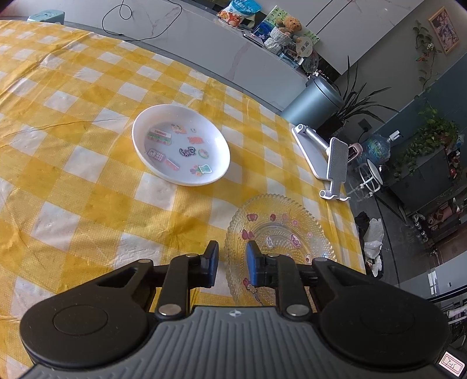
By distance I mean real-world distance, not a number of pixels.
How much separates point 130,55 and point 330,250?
1.226 feet

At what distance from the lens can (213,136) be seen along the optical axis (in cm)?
22.7

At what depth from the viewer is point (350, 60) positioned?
50.86 inches

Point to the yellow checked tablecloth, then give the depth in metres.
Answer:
[73, 123], 0.150 metres

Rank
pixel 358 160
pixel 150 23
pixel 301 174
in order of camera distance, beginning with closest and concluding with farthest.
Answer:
pixel 301 174 → pixel 150 23 → pixel 358 160

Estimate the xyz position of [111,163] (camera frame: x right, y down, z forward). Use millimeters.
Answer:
(-100, -25, 157)

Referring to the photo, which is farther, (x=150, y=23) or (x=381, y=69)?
(x=381, y=69)

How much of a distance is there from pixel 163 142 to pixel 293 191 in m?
0.172

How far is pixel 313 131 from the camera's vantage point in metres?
0.372

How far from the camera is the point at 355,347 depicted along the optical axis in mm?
39

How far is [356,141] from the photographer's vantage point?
6.530ft

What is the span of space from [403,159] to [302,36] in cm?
176.0

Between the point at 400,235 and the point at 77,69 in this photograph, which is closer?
the point at 77,69

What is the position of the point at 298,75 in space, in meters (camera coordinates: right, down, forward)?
(0.424, -0.789, 1.242)

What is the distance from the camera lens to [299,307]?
2.35 inches

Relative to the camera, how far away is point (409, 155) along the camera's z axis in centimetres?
180.5

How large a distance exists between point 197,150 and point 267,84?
1.320 meters

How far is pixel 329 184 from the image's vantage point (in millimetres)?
350
